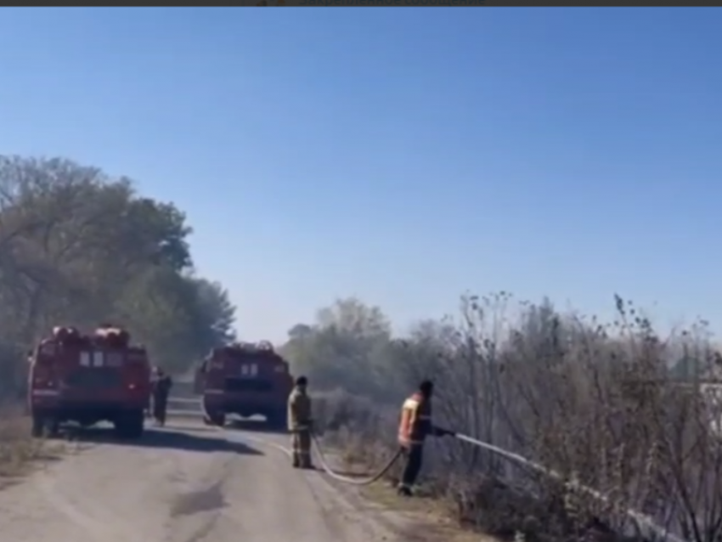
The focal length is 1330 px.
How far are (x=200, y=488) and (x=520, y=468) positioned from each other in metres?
5.89

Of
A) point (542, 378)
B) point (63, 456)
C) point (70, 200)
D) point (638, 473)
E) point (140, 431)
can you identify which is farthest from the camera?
point (70, 200)

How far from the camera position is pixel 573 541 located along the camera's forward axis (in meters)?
14.3

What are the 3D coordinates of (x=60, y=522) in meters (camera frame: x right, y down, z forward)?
(-3.69, 3.09, 16.41)

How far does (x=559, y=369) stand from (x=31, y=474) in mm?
10184

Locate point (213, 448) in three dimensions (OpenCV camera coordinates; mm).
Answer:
(-3230, 3881, 29219)

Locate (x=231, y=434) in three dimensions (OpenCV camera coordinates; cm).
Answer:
(-348, 439, 3581)

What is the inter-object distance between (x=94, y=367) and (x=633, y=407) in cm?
2023

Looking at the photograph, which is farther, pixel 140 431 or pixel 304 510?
pixel 140 431

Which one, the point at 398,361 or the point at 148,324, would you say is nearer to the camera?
the point at 398,361

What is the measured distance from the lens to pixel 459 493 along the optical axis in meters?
17.0

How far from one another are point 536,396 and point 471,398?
481cm

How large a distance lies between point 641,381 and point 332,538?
15.3 feet

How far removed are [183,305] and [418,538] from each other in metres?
64.3

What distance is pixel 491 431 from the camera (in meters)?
20.5

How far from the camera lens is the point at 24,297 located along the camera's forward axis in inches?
2341

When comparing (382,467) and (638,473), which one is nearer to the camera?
(638,473)

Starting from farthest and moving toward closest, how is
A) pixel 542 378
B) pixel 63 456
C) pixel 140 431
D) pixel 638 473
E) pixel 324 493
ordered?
pixel 140 431 → pixel 63 456 → pixel 324 493 → pixel 542 378 → pixel 638 473

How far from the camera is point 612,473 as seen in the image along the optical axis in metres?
13.6

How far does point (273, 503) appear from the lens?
1902cm

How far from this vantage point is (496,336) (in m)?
21.1

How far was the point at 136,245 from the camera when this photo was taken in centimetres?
6806

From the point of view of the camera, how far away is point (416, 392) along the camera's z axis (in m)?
20.7
